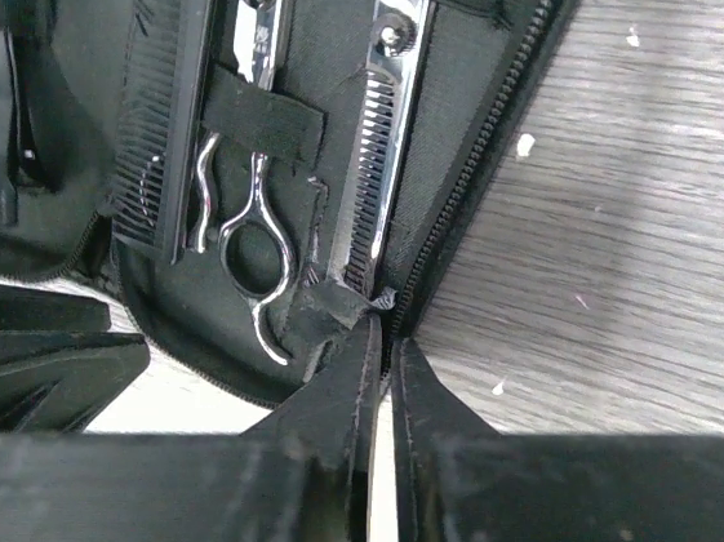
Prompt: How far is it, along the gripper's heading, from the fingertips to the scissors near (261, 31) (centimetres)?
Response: 5.1 centimetres

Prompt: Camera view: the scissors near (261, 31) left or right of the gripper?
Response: Left

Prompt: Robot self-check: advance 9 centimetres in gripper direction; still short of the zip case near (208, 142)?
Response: No

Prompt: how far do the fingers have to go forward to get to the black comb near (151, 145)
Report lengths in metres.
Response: 0.047 metres

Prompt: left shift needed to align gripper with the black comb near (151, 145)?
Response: Yes

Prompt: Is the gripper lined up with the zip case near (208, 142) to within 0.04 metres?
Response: No

